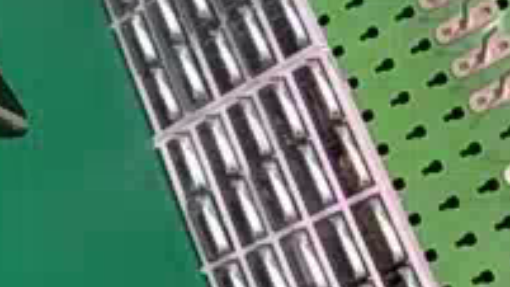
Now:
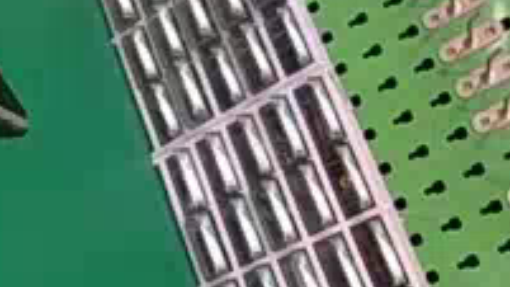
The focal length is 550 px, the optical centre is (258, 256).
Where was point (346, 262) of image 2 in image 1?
[346, 241]
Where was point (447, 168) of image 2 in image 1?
[444, 148]
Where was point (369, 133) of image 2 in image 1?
[367, 114]
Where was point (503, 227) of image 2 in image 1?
[500, 205]
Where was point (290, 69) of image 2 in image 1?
[288, 51]
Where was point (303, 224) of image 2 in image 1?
[303, 204]
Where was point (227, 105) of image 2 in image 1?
[226, 88]
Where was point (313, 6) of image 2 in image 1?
out of view
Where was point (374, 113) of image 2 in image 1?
[371, 94]
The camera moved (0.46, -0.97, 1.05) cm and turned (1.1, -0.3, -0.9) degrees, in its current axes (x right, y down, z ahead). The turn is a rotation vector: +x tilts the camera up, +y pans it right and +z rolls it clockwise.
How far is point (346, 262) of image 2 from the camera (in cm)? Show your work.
Match in image 1: (346, 241)
Lens distortion: small
With the camera's turn undone = (346, 241) rotated by (-1.1, 0.3, 0.9) degrees = (349, 253)
Shift in y = 253 - 262 = -9 px, too small to triangulate
Depth ~ 55.7 cm
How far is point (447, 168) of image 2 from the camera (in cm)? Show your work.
Match in image 1: (444, 148)
Lens distortion: small
With the camera's turn undone = (444, 148) rotated by (-1.1, 0.3, 0.9) degrees = (448, 162)
Shift in y = 162 - 168 = -6 px, too small to triangulate
Depth ~ 67.5 cm
